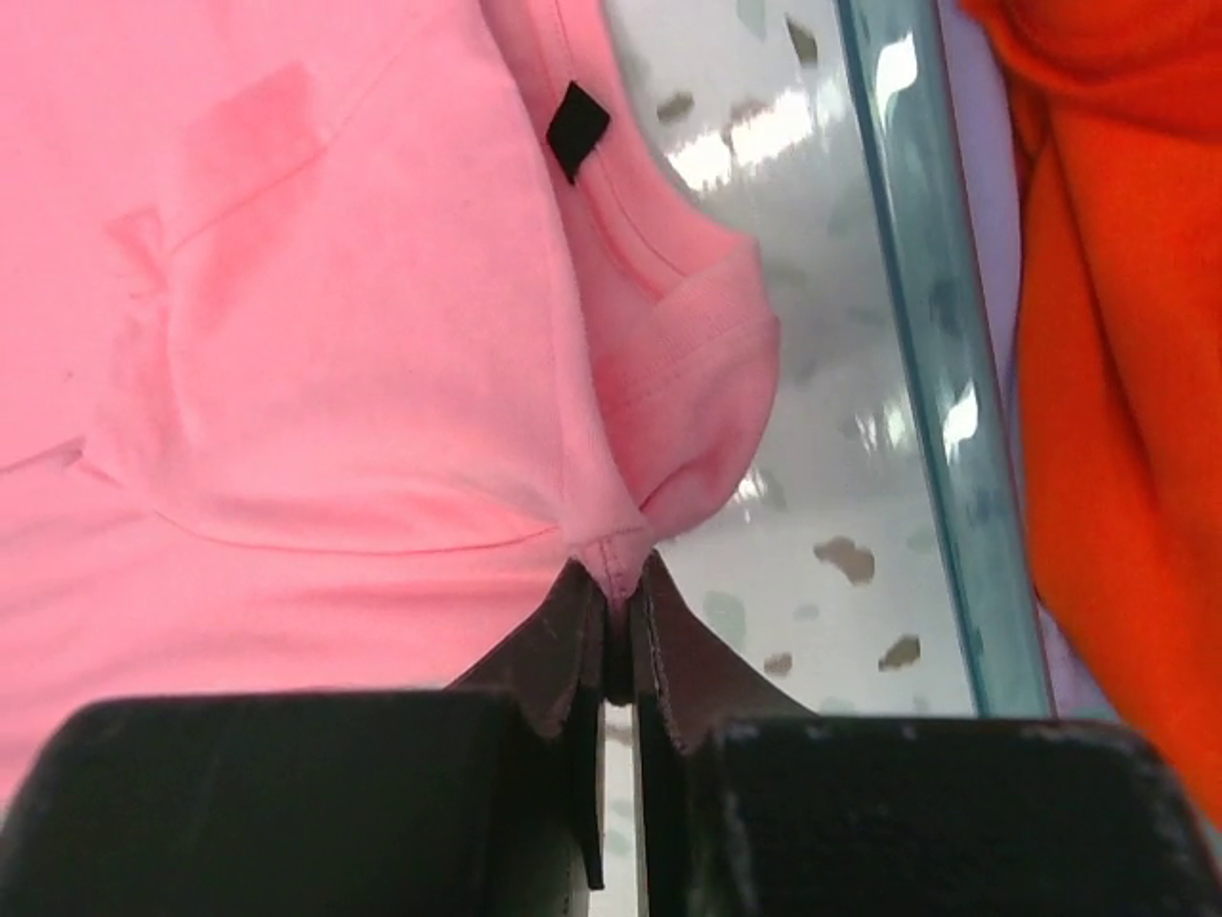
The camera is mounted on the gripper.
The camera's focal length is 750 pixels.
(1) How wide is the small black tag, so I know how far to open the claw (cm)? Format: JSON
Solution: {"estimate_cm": 1.3}
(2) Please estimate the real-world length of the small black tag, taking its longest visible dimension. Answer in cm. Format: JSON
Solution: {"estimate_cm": 1.9}
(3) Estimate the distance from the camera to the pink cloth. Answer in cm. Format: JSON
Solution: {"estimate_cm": 21.7}
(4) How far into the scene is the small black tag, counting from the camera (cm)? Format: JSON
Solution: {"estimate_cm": 19.6}
